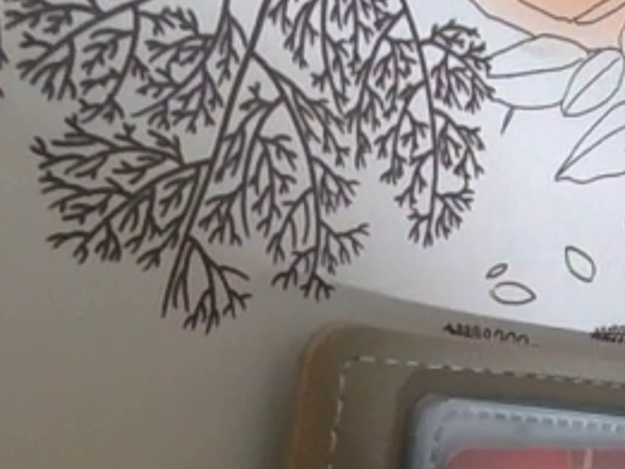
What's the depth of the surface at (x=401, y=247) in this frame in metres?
0.098
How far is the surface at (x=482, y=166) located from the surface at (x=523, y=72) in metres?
0.012
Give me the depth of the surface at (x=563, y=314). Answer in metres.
0.108
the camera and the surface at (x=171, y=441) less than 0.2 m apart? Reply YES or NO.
YES
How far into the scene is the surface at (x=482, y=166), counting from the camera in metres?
0.102
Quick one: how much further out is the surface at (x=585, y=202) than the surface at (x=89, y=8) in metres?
0.026
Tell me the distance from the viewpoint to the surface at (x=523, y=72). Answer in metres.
0.105
